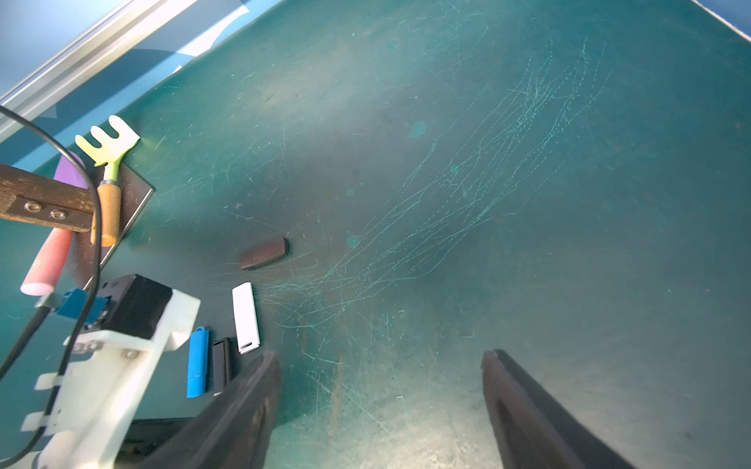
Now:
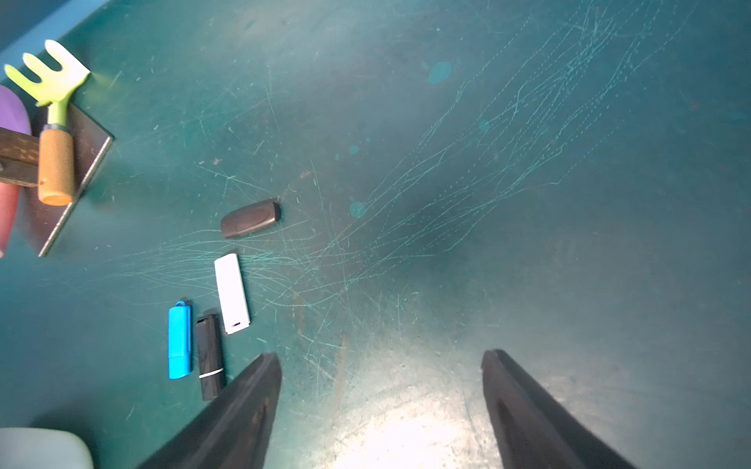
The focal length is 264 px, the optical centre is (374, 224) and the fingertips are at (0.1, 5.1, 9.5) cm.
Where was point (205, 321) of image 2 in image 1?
[221, 344]
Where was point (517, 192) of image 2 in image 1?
[483, 222]
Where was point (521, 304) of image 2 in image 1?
[491, 317]
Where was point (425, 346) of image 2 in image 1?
[411, 358]
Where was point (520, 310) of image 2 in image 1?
[490, 322]
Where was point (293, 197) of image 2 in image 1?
[300, 233]
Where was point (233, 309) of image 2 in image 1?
[246, 332]
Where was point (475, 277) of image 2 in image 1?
[451, 295]
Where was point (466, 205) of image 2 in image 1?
[442, 234]
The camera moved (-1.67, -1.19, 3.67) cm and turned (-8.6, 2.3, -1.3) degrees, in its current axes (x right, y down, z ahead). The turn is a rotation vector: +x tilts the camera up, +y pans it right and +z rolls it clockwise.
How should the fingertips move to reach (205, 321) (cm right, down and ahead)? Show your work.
Same point in image 1: (221, 344)
Lens distortion: small, but non-square pixels can throw off triangulation
Estimated depth ≈ 21.8 cm
Right of the camera ≈ -14.0 cm
Down from the camera ≈ 7.5 cm
Offset = (right, down, depth) - fingertips = (-14.0, 7.5, 21.8) - (0.1, 5.1, 9.5) = (-14.1, 2.4, 12.3) cm
Between the fingers? no
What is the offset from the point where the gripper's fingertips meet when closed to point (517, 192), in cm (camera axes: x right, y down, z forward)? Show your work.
Same point in image 1: (483, 222)
Lens distortion: small
Without the rotation = (483, 222) rotated by (8.6, -2.3, 1.3) degrees = (472, 185)
Parallax in x = 472 - 517 = -45 px
Pixels from centre = 472 - 374 = 98 px
Depth = (focal length × move right - pixels from centre × move ahead) / parallax = (264 × (-1.67) - 98 × 3.67) / (-45) = (-440.88 - 359.66) / (-45) = -800.54 / (-45) = 17.8 cm
Right of the camera ≈ 9.7 cm
Down from the camera ≈ -2.0 cm
Offset = (right, down, depth) - fingertips = (9.7, -2.0, 17.8) - (0.1, 5.1, 9.5) = (9.6, -7.1, 8.3) cm
Between the fingers? no
